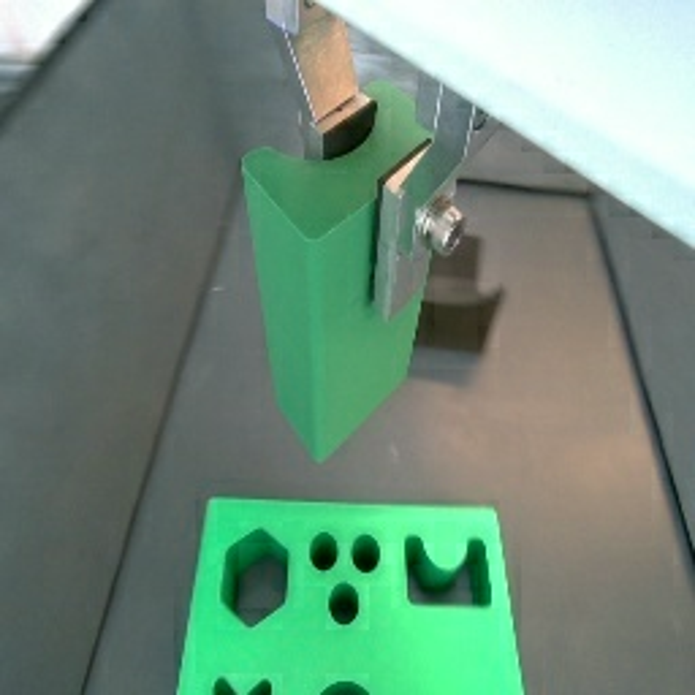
nearer the camera? pixel column 636, row 647 or pixel column 77, row 147
pixel column 636, row 647
How far off is pixel column 636, row 647 from pixel column 506, row 169?
452 millimeters
Looking at this photo, is pixel column 96, row 139 farther from the camera than pixel column 590, row 297? (Y/N)
N
camera to pixel column 506, row 169 distance pls
597 millimeters
the depth at pixel column 346, row 188?
130 millimeters
